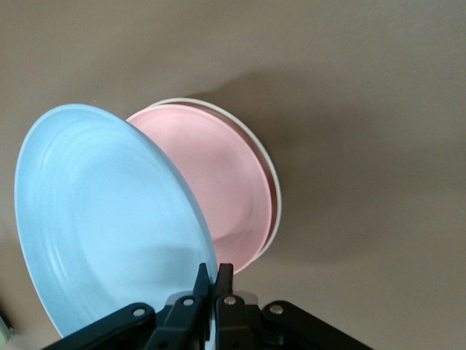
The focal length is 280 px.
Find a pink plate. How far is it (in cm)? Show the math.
Position in the image: (228, 179)
Opposite edges: (173, 103), (266, 247)
Size in pixels = √((266 − 173)² + (247 − 103)²) = 171 px
Real size ≈ 16.5 cm
Distance = focal length × real size ÷ size in pixels = 280 × 16.5 ÷ 171 = 27.0 cm
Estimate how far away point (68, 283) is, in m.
0.231
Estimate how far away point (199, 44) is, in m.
0.273
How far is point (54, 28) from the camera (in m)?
0.336
